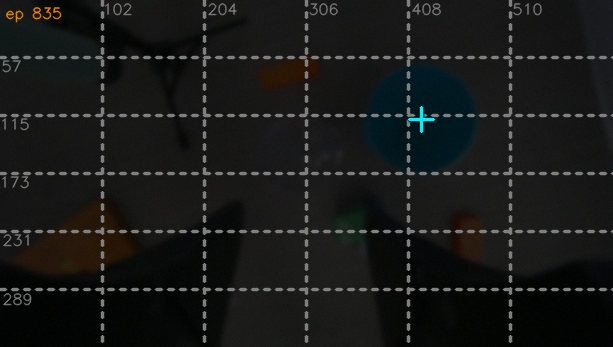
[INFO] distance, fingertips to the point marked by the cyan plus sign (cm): 22.1
